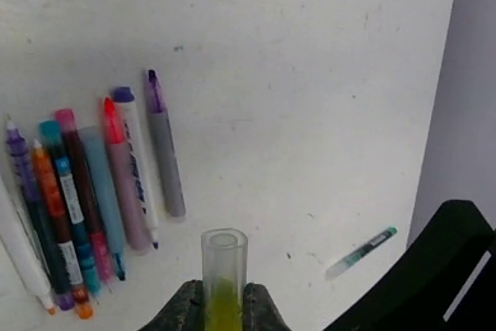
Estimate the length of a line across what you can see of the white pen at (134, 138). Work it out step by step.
Real span ≈ 9.4 cm
Edges: (120, 86), (158, 226)
Span in pixels = √((158 - 120)² + (226 - 86)²) = 145 px
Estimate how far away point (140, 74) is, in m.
0.304
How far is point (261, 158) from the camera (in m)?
0.412
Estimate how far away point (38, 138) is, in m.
0.269
